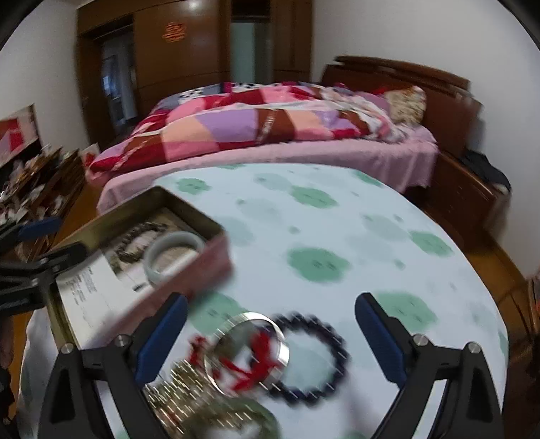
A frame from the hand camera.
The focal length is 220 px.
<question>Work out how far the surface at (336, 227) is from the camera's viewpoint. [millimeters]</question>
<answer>264</answer>
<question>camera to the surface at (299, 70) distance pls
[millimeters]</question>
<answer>2816</answer>
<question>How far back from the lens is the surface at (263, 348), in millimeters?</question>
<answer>141</answer>
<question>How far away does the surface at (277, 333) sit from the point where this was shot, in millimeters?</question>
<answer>156</answer>
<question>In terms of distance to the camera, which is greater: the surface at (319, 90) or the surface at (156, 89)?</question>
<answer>surface at (156, 89)</answer>
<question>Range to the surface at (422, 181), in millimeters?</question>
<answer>1170</answer>
